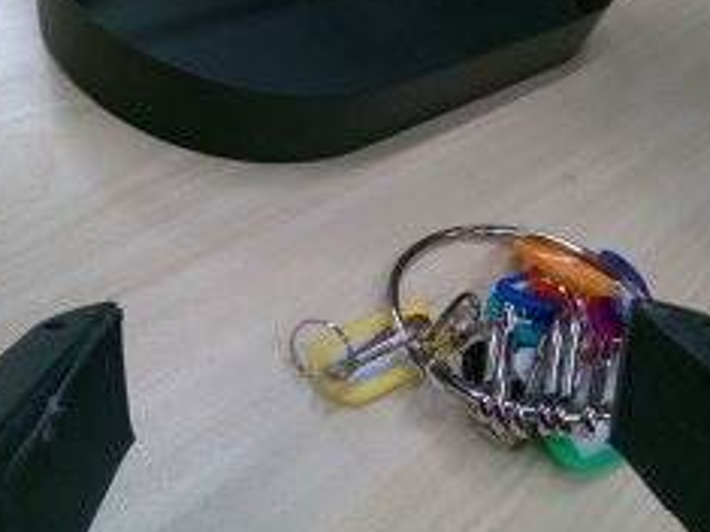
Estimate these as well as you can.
By my estimate, the spot at pixel column 681, row 334 is 9 cm from the camera.
The distance from the camera to the keys at column 506, row 343 is 19 cm.
The depth at the spot at pixel column 255, row 361 is 18 cm.
The Euclidean distance from the keys at column 506, row 343 to the spot at pixel column 657, row 216 measures 13 cm.
By my estimate, the spot at pixel column 315, row 276 is 20 cm from the camera.
The z-distance from the camera to the spot at pixel column 134, row 476 is 15 cm.
Measured from the camera, the spot at pixel column 657, row 216 is 28 cm away.
